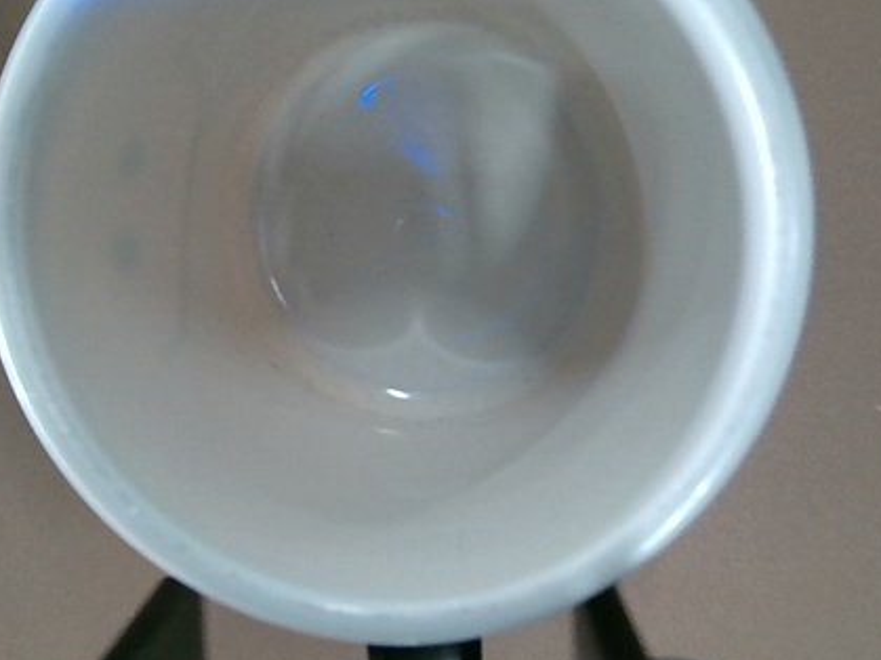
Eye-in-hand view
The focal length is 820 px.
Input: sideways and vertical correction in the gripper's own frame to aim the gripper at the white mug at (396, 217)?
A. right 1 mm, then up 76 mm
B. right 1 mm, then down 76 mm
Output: A
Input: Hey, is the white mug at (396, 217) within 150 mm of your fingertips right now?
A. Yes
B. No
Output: A
